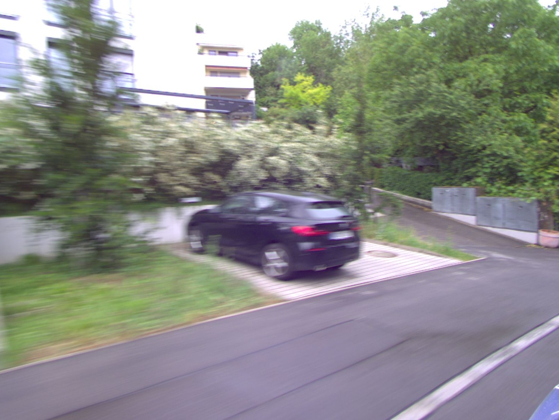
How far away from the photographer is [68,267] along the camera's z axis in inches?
255

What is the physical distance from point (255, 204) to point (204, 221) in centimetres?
150

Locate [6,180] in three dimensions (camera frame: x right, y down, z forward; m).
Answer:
(-5.60, -0.59, 7.45)

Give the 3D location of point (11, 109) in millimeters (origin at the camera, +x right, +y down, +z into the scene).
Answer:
(-5731, -2062, 7751)

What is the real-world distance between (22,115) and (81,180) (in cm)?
179

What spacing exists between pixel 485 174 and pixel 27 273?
15281mm

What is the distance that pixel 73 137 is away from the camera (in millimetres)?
6328

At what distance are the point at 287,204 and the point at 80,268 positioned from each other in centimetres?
397

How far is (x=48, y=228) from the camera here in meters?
6.84

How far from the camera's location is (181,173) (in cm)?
954

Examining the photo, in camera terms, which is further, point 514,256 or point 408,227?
point 408,227

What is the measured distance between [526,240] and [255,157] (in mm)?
9294

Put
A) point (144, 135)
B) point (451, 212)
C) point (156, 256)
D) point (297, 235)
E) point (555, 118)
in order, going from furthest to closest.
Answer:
1. point (451, 212)
2. point (555, 118)
3. point (144, 135)
4. point (156, 256)
5. point (297, 235)

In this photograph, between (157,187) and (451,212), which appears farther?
(451,212)

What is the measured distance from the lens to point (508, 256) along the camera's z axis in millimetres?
9356

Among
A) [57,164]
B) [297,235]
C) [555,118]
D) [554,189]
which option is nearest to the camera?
[297,235]

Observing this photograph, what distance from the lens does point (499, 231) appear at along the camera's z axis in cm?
1346

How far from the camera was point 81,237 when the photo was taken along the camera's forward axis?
6427mm

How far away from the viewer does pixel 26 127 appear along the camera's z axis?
6366 millimetres

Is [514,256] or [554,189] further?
[554,189]

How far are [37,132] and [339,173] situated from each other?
852 cm

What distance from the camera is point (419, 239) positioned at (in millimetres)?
11168

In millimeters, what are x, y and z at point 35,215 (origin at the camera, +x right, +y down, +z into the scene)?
(-4290, 90, 6425)
